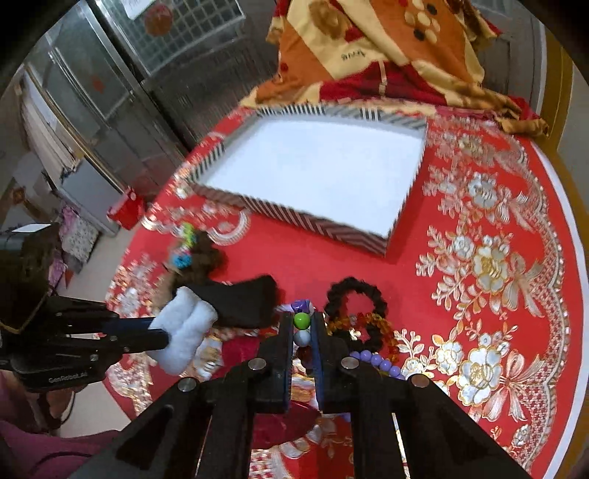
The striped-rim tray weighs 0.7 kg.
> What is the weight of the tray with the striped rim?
The tray weighs 0.7 kg.
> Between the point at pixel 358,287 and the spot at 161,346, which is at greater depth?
the point at pixel 358,287
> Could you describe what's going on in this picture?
A table covered with a red, floral-patterned cloth holds a shallow white tray with a striped rim and a cluster of beaded and fabric accessories. Black gripper parts reach in from the bottom and the left, and the one on the left is by a pale, fuzzy item. A colorful patterned fabric is draped at the far end, with grey metal doors behind it.
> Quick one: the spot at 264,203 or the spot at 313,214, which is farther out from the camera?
the spot at 264,203
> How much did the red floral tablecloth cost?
The photo can't tell me what the tablecloth cost.
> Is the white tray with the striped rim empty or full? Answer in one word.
Empty
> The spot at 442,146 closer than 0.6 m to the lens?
yep
